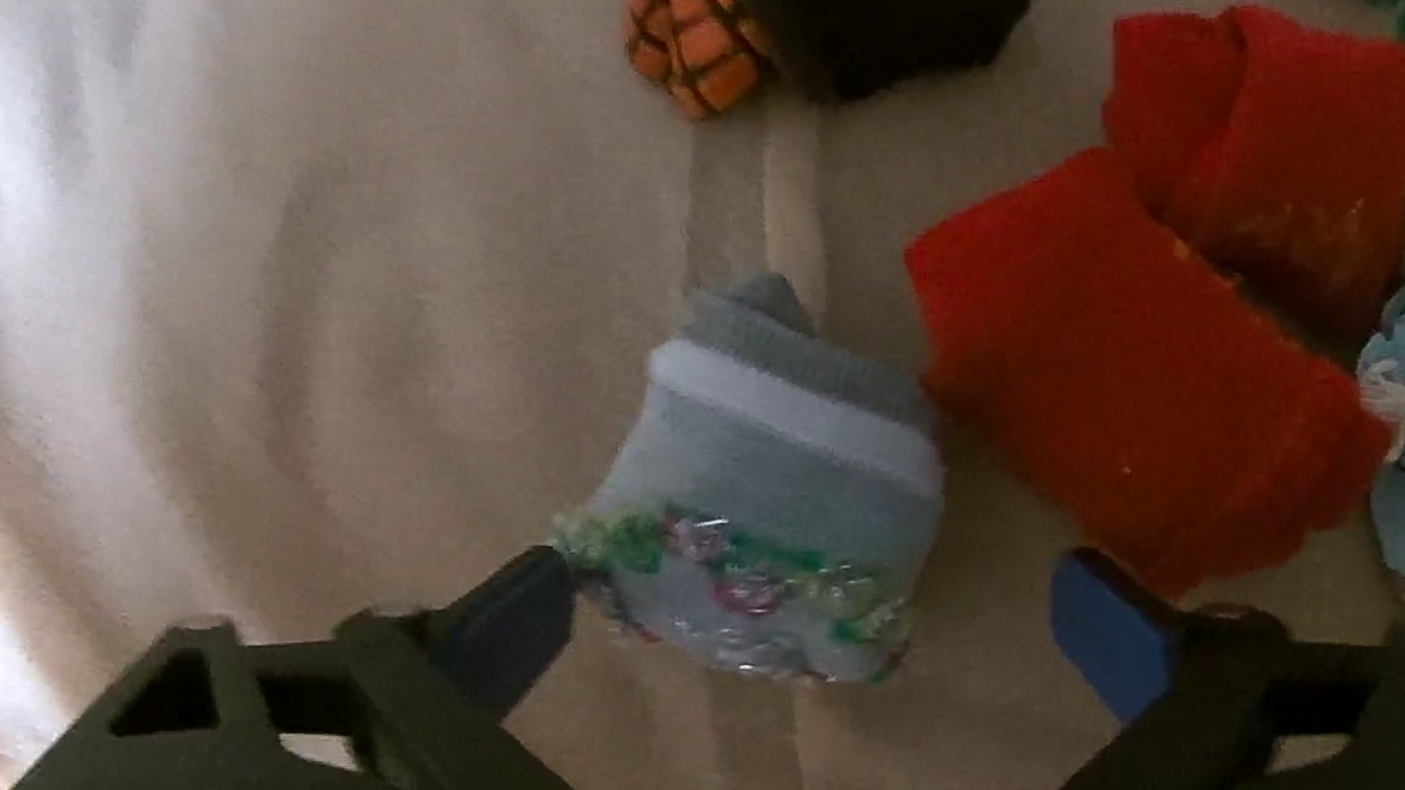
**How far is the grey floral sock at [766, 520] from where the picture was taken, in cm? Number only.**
13.3

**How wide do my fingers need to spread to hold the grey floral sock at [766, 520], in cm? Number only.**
5.1

